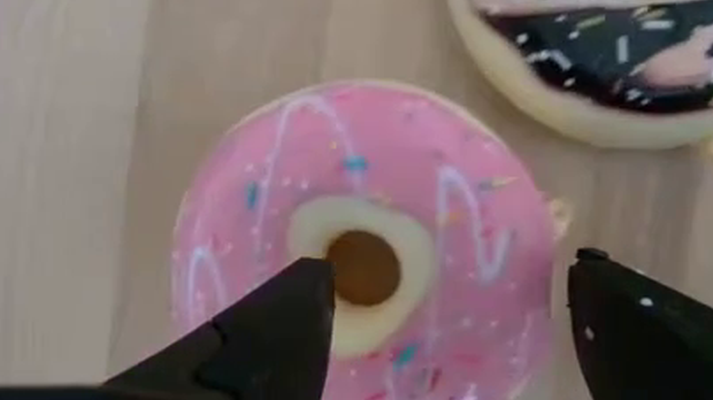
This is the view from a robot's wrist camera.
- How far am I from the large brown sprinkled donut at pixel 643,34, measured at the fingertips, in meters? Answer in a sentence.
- The gap from the gripper tips to the large brown sprinkled donut at pixel 643,34 is around 0.056m.
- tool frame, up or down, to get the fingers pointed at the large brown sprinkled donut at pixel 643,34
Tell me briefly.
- The gripper should go up.
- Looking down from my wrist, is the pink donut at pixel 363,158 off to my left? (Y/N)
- Y
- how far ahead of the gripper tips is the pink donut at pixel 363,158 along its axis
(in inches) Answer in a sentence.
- In the gripper's forward direction, the gap from the tips to the pink donut at pixel 363,158 measures 0.2in.
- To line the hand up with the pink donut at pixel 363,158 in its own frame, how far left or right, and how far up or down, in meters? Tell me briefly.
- Move 0.017m to the left and 0.021m up.
